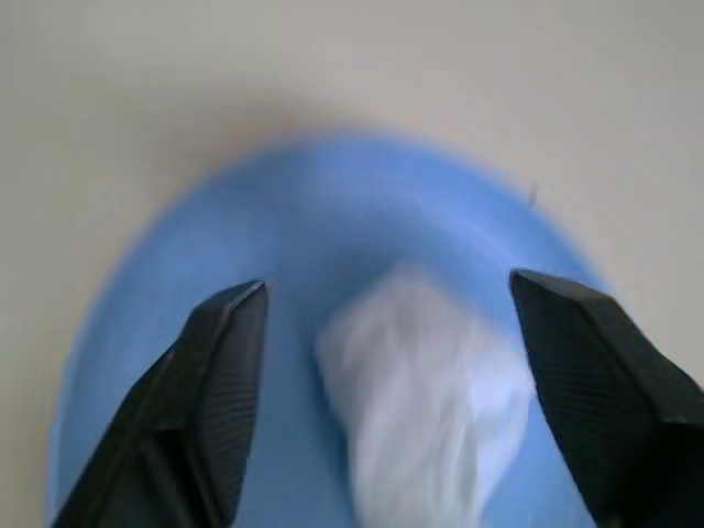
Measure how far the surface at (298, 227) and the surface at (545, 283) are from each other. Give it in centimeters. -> 9
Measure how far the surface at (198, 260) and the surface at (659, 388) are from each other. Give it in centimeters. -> 12
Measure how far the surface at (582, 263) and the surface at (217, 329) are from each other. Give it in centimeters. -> 18
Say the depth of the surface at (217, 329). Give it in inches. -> 3
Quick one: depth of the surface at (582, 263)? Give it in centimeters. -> 19
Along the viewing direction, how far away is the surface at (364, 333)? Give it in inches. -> 5
